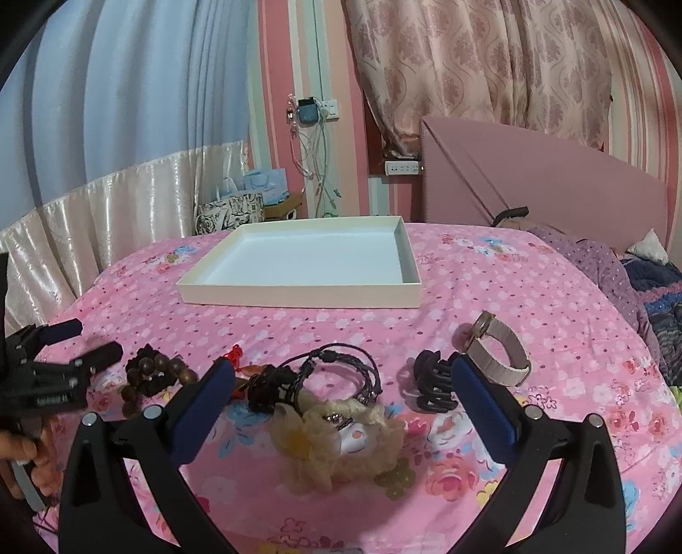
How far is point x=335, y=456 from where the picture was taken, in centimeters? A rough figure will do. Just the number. 13
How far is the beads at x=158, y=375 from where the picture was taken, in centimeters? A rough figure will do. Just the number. 20
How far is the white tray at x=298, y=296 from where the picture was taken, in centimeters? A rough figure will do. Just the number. 30
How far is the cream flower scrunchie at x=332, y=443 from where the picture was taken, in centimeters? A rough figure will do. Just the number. 13
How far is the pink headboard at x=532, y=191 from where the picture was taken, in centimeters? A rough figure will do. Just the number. 87
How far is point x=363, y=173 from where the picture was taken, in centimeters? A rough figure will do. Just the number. 108
